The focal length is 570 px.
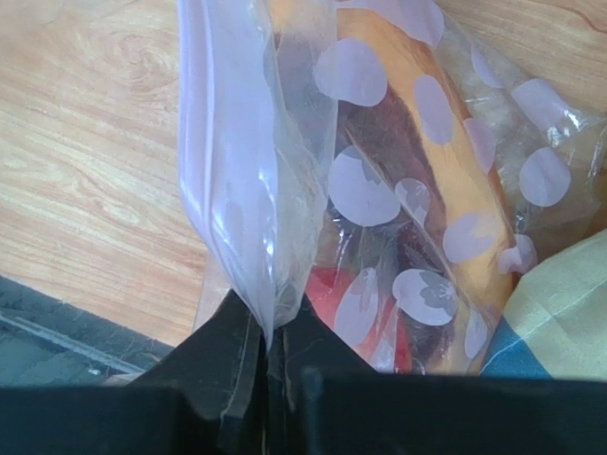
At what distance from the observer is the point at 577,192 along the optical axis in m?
0.290

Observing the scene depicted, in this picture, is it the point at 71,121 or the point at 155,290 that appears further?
the point at 155,290

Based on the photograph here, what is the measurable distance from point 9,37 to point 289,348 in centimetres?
30.9

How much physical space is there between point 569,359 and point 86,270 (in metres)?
0.273

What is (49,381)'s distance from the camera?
385 mm

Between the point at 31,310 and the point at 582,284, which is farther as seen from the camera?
the point at 31,310

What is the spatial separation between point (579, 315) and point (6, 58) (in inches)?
12.79

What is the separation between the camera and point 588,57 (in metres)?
0.274

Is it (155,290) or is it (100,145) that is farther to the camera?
(155,290)

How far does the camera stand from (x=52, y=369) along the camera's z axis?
0.382 m

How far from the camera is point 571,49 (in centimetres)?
27.4

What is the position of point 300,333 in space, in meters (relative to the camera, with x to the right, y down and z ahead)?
(-0.001, 0.018, 0.099)

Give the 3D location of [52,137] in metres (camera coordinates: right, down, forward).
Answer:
(-0.150, -0.054, 0.332)

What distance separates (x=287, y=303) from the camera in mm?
112

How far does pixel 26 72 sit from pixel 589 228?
320mm

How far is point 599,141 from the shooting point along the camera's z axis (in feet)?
0.934

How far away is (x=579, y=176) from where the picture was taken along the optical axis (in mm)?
290
